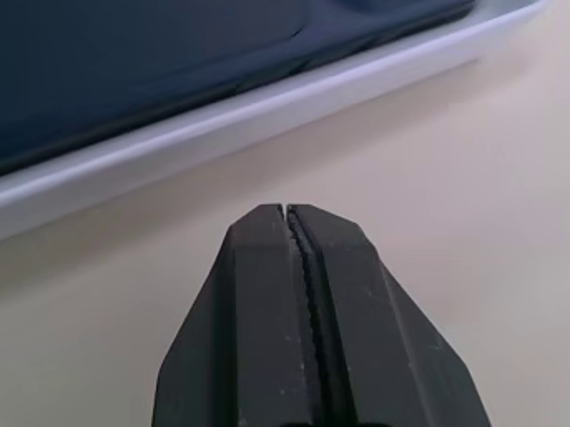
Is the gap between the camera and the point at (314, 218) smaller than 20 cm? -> yes
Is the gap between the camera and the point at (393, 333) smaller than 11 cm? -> yes
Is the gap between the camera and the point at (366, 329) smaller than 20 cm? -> yes
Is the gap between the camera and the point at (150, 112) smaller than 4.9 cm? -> no
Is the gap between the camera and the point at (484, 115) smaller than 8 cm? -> no
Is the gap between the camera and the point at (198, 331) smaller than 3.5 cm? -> no
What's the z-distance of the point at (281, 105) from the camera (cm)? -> approx. 11.9 cm
